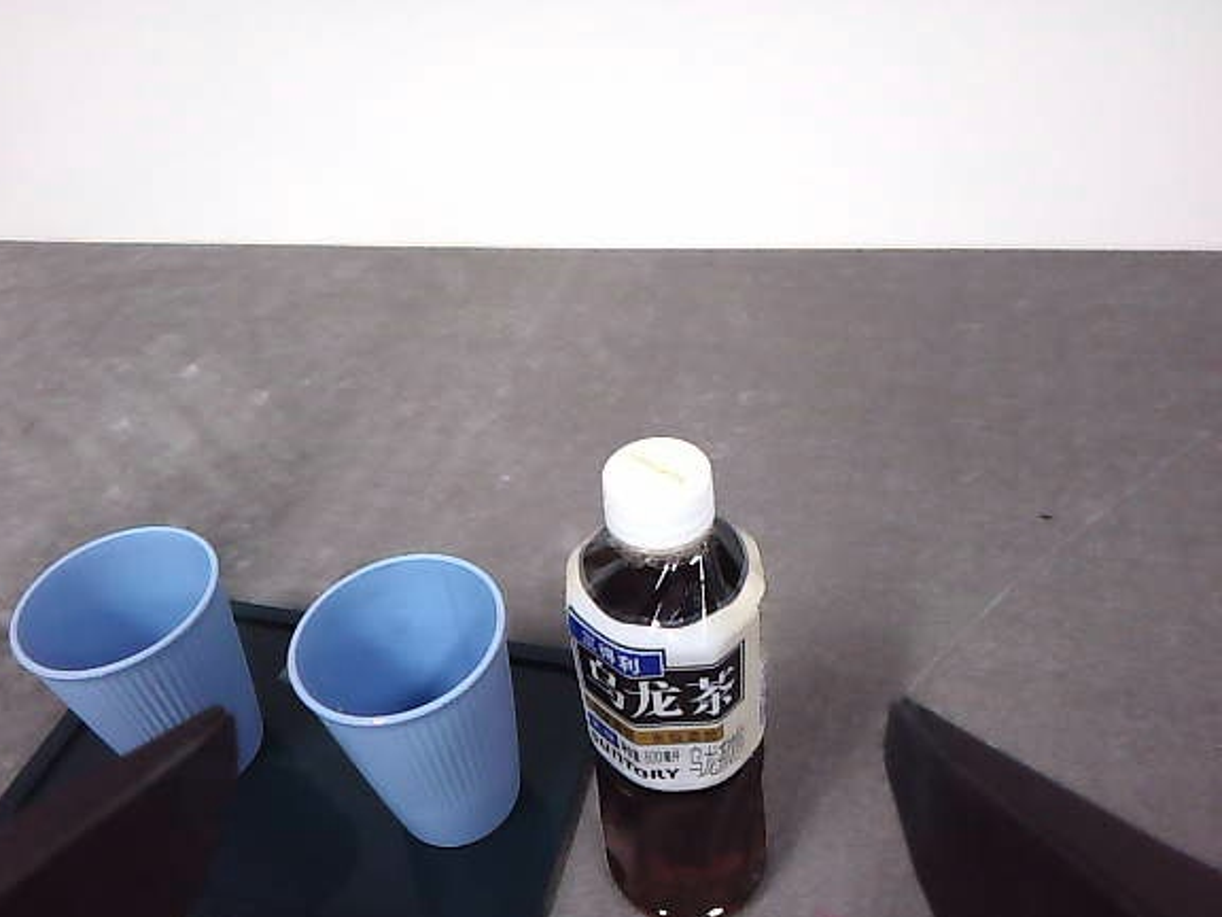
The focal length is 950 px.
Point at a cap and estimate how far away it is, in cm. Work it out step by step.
Location: (658, 476)
Opposite edges: (658, 438), (658, 550)
Apparent span = 550 − 438 = 112 px
Actual span ≈ 3.3 cm
Depth = focal length × actual span ÷ apparent span = 950 × 3.3 ÷ 112 = 28.0 cm
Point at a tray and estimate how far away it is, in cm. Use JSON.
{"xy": [319, 873], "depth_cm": 40.7}
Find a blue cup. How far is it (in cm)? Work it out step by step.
Location: (399, 665)
Opposite edges: (388, 559), (416, 838)
Apparent span = √((416 − 388)² + (838 − 559)²) = 280 px
Actual span ≈ 11.8 cm
Depth = focal length × actual span ÷ apparent span = 950 × 11.8 ÷ 280 = 40.0 cm
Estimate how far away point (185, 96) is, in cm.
79.1
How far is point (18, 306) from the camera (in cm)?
83.5
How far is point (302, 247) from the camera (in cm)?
85.7
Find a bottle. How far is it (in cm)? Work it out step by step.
Location: (667, 580)
Opposite edges: (580, 681), (762, 681)
Apparent span = 762 − 580 = 182 px
Actual span ≈ 5.6 cm
Depth = focal length × actual span ÷ apparent span = 950 × 5.6 ÷ 182 = 29.2 cm
